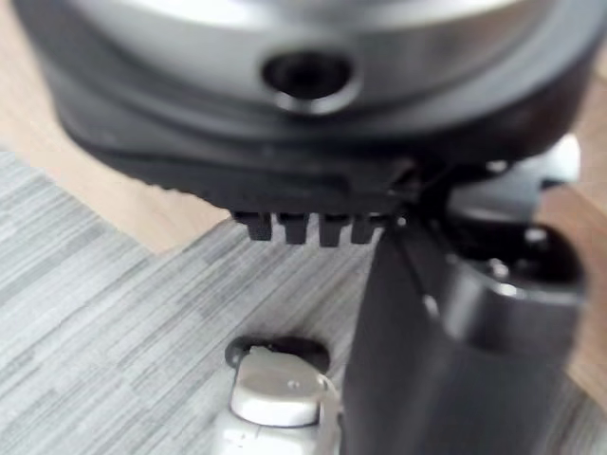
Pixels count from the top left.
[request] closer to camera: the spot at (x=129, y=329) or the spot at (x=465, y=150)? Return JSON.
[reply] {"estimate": "spot at (x=465, y=150)"}
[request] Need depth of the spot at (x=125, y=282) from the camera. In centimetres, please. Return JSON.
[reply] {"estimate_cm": 54.0}
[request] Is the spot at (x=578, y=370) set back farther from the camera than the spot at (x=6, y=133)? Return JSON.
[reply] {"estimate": true}
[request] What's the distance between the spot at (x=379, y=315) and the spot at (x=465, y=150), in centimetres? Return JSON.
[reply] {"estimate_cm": 4.5}
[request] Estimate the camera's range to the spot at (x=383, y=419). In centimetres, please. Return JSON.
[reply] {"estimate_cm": 7.1}
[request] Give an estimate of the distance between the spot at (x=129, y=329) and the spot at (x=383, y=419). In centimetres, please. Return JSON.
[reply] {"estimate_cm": 58.1}
